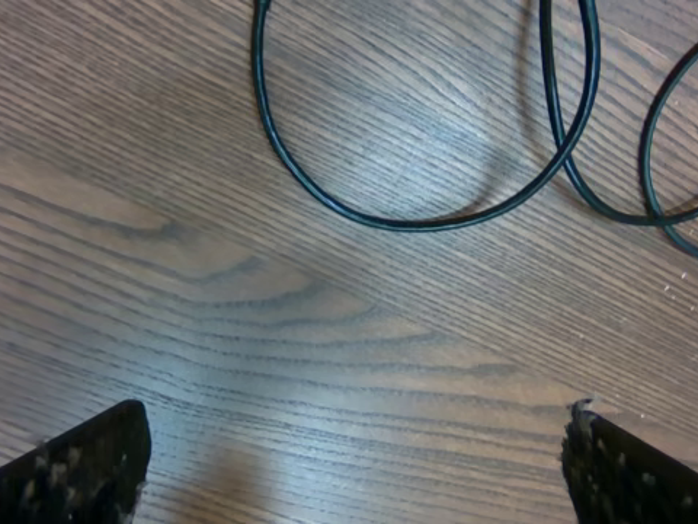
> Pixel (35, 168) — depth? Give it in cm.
20.2
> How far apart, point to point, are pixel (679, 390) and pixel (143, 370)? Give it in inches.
11.1
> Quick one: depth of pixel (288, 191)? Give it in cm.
21.3
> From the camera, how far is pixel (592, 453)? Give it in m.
0.083
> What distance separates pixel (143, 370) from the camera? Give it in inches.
8.8
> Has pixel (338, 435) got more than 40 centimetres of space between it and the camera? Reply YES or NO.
NO
